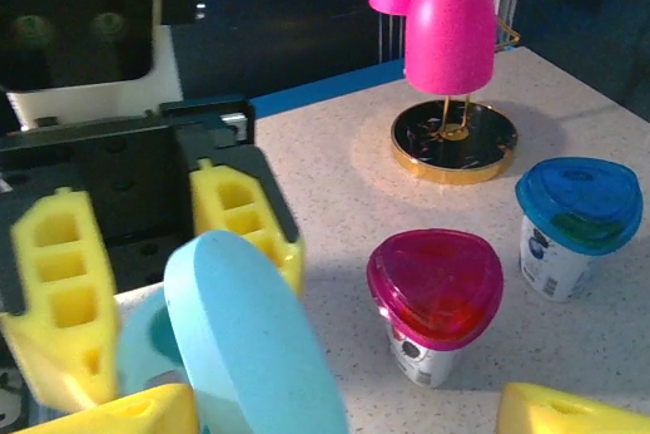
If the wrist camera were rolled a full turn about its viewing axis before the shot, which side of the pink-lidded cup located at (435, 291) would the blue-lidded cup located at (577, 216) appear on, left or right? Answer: right
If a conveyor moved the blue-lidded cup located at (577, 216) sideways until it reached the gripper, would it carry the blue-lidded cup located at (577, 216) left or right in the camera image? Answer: left
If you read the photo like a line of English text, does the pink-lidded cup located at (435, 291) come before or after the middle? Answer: after
